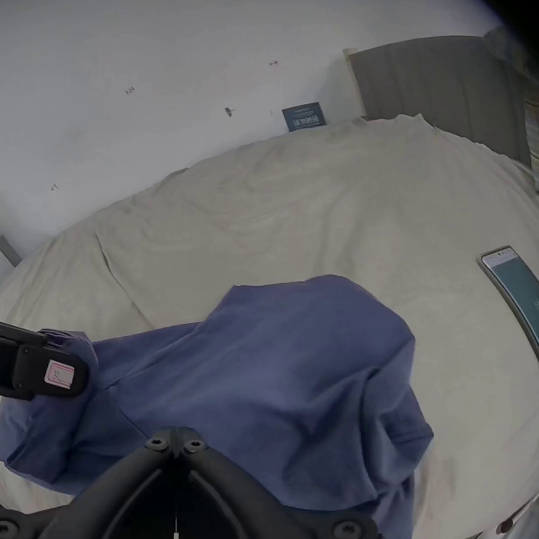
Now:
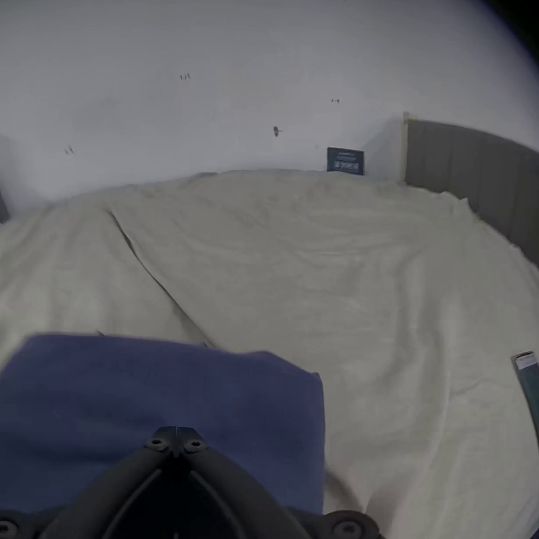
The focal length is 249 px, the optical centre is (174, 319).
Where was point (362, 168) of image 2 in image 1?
[322, 118]
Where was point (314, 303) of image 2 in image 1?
[235, 267]
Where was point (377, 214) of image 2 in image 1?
[320, 163]
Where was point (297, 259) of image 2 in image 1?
[229, 234]
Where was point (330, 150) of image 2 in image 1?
[286, 112]
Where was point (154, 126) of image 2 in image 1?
[120, 143]
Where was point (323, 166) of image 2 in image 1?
[284, 129]
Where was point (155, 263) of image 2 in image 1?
[124, 271]
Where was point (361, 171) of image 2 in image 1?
[322, 122]
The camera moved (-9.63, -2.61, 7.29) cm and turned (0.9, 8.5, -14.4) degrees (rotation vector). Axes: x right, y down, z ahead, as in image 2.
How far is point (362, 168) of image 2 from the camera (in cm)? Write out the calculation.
Match in image 1: (322, 118)
Lens distortion: too large to triangulate
Depth by eye ~ 73.9 cm
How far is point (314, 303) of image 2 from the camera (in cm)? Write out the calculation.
Match in image 1: (235, 267)
Lens distortion: too large to triangulate
Depth by eye ~ 22.1 cm
